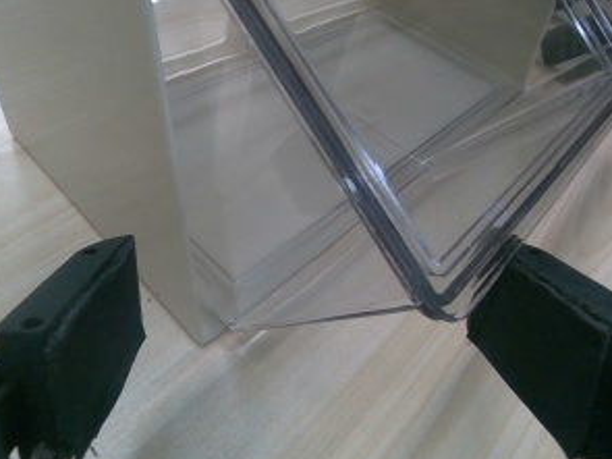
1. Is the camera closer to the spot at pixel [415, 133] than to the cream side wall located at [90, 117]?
Nope.
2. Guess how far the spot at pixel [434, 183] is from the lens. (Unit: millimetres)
Approximately 226 millimetres.
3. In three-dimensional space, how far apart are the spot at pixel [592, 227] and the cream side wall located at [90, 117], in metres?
Approximately 0.234 metres.
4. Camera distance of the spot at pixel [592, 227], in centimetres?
Approximately 23.6 centimetres.
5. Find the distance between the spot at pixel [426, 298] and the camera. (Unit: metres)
Approximately 0.072 metres.
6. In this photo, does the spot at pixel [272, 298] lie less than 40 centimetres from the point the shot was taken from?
Yep.
